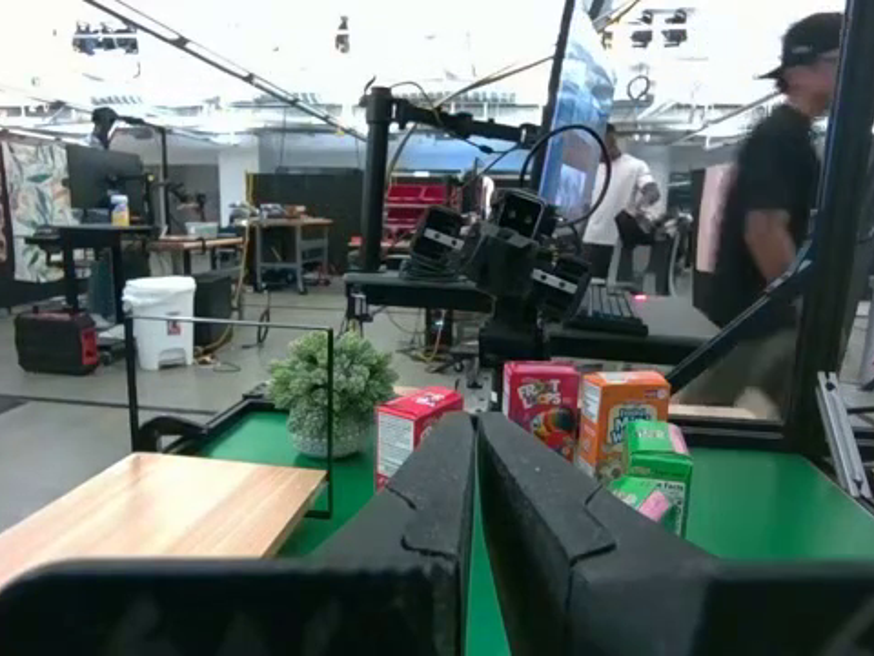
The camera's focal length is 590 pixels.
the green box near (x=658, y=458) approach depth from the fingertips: 248 mm.
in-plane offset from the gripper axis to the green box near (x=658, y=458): Right by 148 mm, down by 159 mm.
